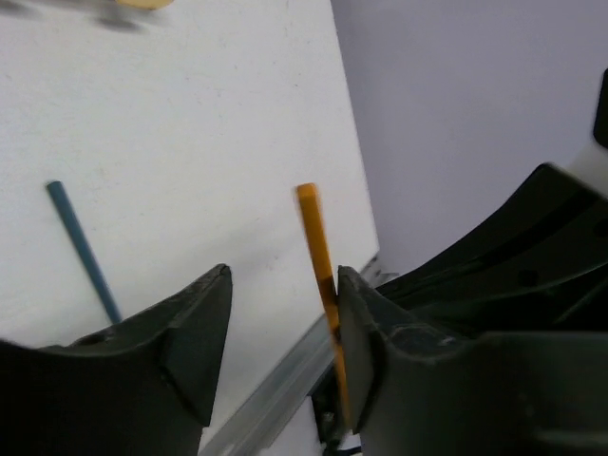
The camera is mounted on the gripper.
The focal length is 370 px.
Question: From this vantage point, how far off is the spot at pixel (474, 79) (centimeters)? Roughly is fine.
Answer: 62 centimeters.

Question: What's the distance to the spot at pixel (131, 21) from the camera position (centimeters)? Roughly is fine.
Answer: 28 centimeters.

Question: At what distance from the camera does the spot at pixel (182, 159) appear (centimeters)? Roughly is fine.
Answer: 31 centimeters.

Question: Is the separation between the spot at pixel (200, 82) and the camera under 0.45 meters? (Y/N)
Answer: Y.

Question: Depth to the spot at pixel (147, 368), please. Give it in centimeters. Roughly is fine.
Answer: 7 centimeters.

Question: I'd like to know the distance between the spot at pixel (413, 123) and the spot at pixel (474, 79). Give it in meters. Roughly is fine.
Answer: 0.12 meters.

